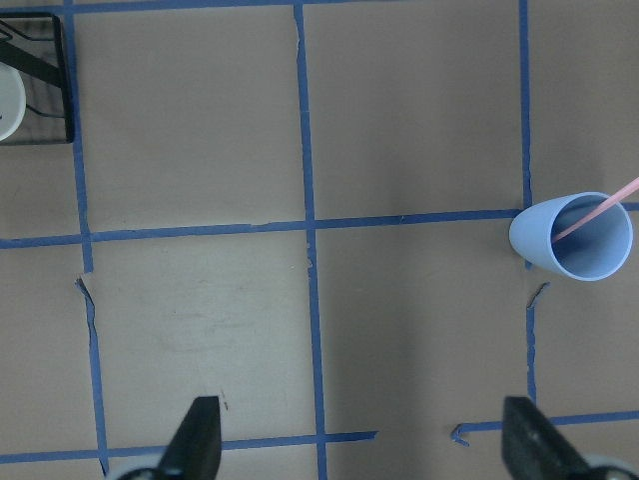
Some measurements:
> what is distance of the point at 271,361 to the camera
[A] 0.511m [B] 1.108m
[A]
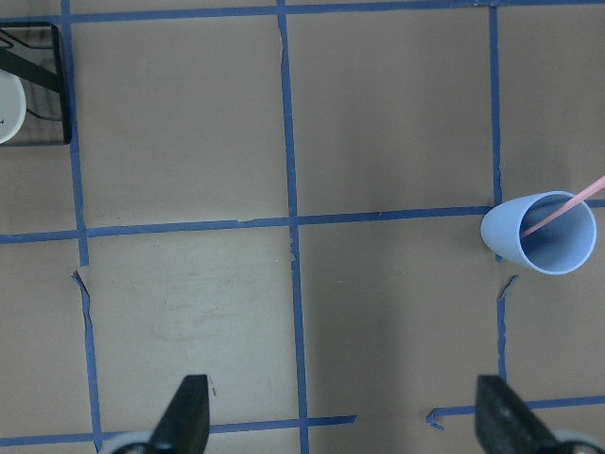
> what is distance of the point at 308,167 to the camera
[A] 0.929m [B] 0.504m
[B]
